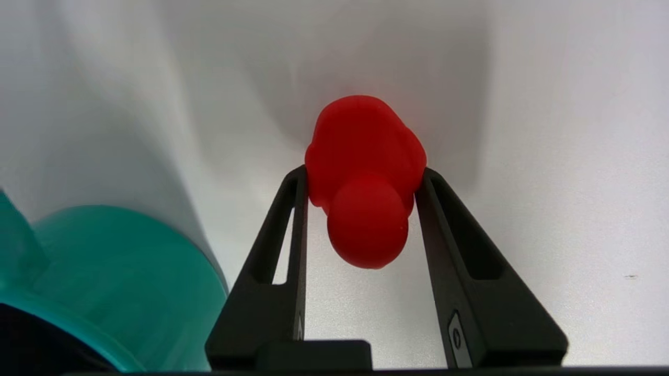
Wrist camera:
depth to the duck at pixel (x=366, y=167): 10.1 cm
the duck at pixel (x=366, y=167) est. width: 3.5 cm
